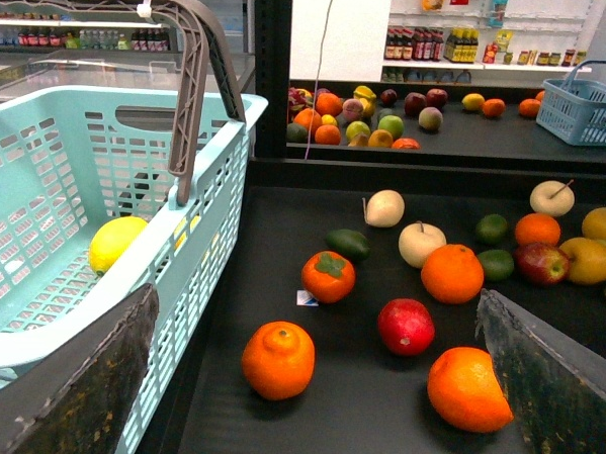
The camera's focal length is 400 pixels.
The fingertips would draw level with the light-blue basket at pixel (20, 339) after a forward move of 4 cm.
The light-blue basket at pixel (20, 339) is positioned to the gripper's left.
